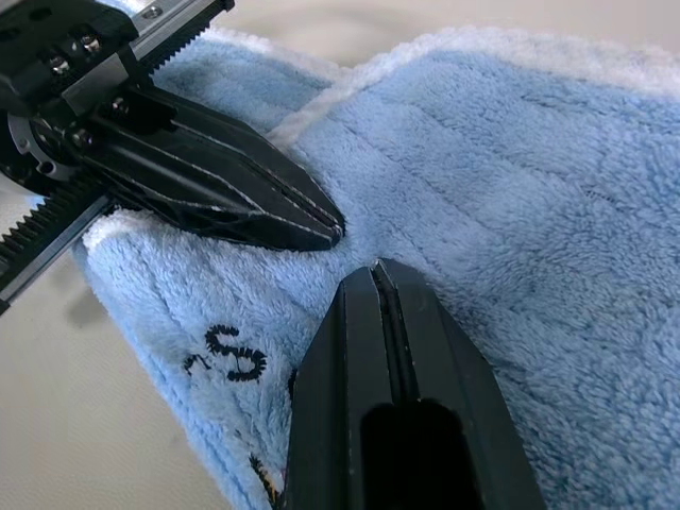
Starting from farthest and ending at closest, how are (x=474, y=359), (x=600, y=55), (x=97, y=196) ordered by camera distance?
(x=97, y=196)
(x=600, y=55)
(x=474, y=359)

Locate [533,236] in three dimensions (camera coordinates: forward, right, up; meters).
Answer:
(0.086, 0.041, 0.004)

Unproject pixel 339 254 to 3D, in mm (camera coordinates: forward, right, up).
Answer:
(106, 1, 0)

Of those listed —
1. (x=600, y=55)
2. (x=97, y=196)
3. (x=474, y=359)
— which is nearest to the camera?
(x=474, y=359)

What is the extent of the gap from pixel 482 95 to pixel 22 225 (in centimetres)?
13.2

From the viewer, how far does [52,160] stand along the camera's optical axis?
0.415 feet

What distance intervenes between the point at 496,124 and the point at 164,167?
84mm

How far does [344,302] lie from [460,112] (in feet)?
0.201

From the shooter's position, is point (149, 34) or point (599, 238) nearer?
point (599, 238)

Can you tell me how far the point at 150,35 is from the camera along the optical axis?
12.6cm

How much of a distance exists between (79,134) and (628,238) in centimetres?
13.3

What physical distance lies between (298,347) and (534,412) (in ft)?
0.156

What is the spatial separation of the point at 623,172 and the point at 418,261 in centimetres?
4.5

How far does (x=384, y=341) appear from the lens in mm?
67

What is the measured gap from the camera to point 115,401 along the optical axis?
0.360ft

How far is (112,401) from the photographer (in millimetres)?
110

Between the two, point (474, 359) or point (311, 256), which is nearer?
point (474, 359)

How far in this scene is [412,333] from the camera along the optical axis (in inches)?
2.65

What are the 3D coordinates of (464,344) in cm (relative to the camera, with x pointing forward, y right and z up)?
(6.9, 2.1, -1.5)

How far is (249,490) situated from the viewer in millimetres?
76

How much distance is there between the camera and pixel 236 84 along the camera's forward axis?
159 millimetres

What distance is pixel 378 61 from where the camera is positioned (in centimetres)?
13.0

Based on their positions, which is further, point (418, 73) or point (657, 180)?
point (418, 73)
